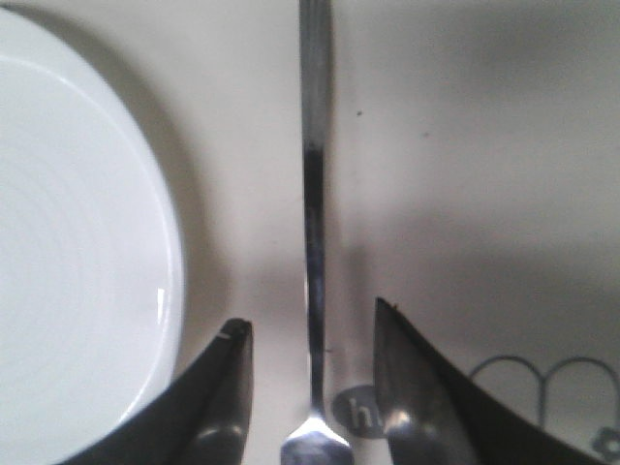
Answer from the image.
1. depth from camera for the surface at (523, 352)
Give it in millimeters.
148 mm
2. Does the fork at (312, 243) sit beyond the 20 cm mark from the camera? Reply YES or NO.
NO
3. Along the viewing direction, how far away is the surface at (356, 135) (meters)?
0.153 m
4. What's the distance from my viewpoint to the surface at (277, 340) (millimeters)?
161 mm
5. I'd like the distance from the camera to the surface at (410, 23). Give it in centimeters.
14.7 cm
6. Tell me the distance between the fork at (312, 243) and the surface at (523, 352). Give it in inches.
2.9 in
